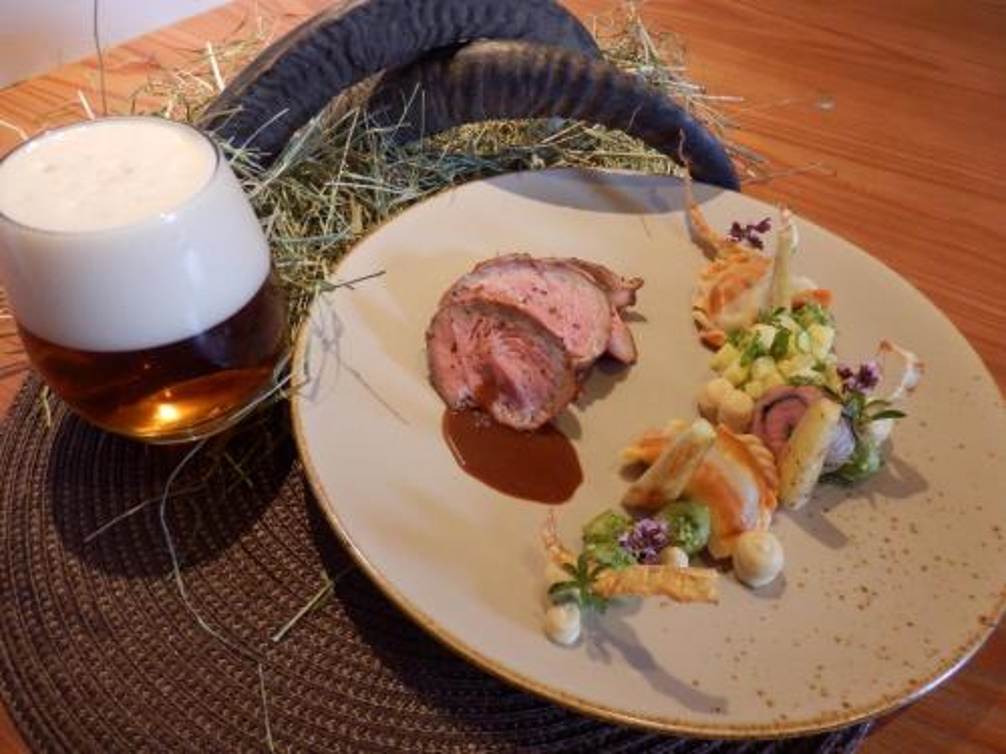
The estimated distance from the pink meat slice at column 562, row 300 to the animal horn at column 544, row 95 is 10.9 centimetres.
The estimated distance from the spot at column 600, row 594 to the brown sauce at column 514, row 457 is 8.0 centimetres.
The estimated distance from the spot at column 510, row 159 to the spot at column 135, row 457 is 24.5 centimetres.
The depth of the spot at column 510, row 159 is 64.8 centimetres.
The image puts the pink meat slice at column 562, row 300 at a depth of 53.1 centimetres.
